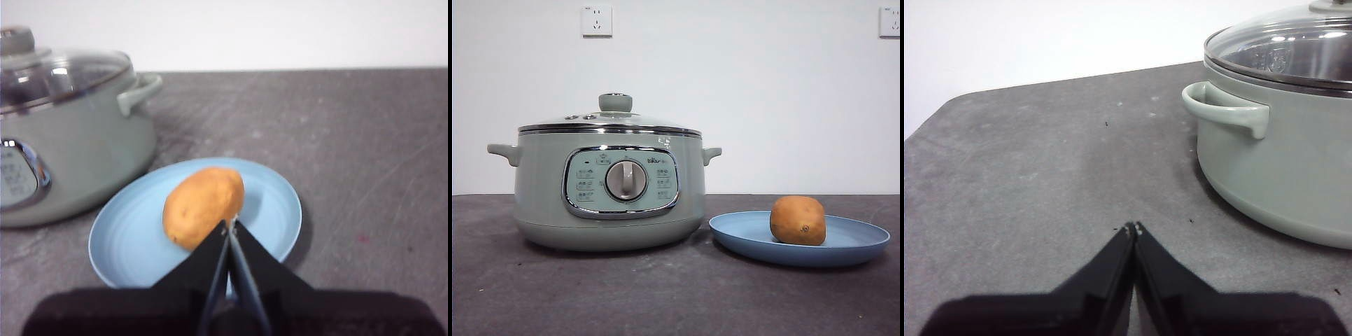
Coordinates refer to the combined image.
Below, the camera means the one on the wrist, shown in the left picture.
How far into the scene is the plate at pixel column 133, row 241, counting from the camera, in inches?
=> Maybe 12.2 inches.
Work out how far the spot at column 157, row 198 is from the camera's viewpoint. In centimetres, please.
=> Around 36.2 centimetres.
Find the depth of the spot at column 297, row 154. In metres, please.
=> Its depth is about 0.421 metres.
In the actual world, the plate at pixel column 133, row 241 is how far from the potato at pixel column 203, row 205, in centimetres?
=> Roughly 9.1 centimetres.
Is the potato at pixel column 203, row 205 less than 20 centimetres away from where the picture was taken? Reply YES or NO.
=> NO.
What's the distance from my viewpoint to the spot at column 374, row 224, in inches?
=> Maybe 11.8 inches.
